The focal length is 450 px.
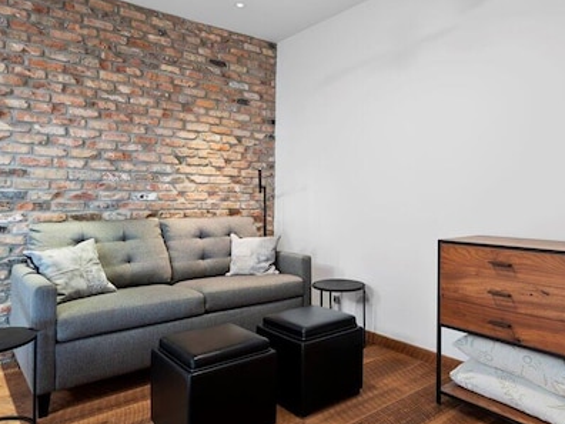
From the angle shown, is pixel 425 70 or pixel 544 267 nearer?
pixel 544 267

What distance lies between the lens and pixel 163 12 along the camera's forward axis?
3.79 meters

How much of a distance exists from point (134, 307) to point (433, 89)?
2.37 meters

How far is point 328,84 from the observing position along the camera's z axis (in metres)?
3.85

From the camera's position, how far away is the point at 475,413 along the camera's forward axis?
7.82ft

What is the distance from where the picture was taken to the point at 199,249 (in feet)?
12.1

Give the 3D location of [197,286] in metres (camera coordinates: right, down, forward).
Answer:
(-0.59, 0.52, 3.26)

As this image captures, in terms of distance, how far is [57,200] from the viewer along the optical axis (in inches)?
133

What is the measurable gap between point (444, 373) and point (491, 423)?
57 cm

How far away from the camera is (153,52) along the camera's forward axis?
377cm

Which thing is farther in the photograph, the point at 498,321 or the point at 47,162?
the point at 47,162

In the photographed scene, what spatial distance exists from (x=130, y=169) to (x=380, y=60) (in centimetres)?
213

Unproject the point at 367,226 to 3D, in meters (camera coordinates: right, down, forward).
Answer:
(0.67, 0.11, 3.51)

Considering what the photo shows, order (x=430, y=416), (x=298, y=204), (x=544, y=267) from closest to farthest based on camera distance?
(x=544, y=267), (x=430, y=416), (x=298, y=204)

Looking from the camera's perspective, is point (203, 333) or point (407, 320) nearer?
point (203, 333)

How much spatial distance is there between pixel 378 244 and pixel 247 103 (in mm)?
1910

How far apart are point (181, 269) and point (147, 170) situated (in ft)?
2.85

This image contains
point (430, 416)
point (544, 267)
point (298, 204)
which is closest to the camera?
point (544, 267)

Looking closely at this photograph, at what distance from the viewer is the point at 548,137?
238cm

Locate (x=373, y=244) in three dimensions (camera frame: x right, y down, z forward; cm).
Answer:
(71, 25, 346)

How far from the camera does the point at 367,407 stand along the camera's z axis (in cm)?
248

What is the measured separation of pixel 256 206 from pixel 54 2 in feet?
7.46

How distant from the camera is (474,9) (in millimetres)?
2712
